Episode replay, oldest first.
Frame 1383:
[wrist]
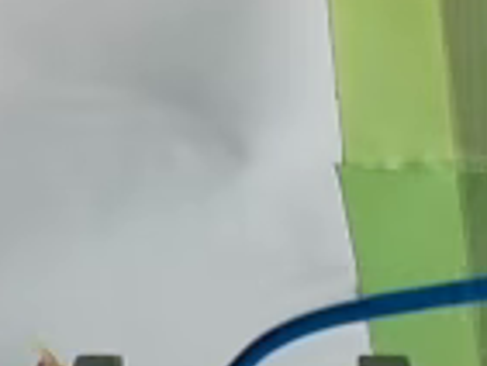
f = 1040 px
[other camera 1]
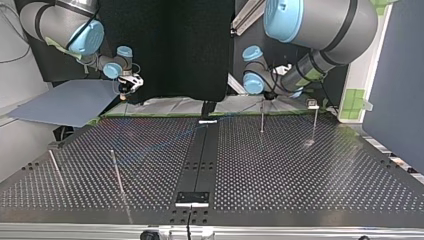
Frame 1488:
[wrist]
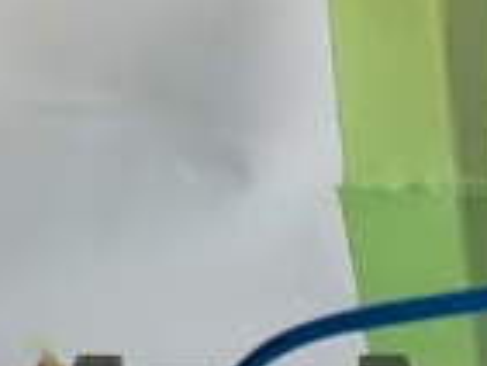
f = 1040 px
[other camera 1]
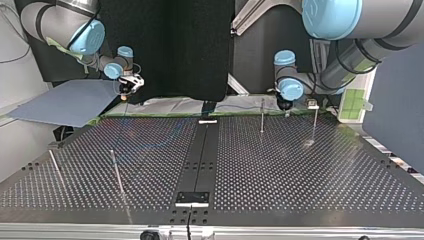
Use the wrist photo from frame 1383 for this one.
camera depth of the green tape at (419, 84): 25cm.
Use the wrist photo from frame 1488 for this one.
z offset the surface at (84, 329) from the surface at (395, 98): 10cm.
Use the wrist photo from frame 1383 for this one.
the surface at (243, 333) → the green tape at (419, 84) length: 12cm.
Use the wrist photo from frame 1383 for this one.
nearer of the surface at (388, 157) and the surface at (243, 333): The surface at (388, 157).
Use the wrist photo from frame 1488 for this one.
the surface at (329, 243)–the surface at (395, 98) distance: 5cm.
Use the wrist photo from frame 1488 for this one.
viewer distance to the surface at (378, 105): 25cm.
